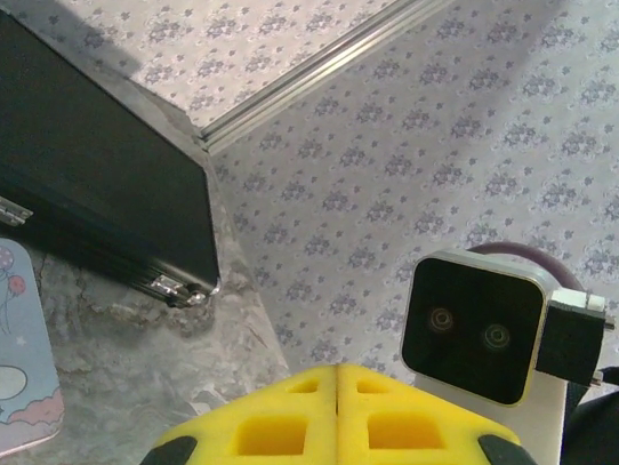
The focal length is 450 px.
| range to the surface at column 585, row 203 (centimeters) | 65.2 |
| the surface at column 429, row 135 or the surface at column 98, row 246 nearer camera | surface at column 98, row 246 |
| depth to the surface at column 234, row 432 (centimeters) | 6.7 |
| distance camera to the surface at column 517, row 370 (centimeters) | 13.6 |
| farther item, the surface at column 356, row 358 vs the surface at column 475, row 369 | surface at column 356, row 358 |
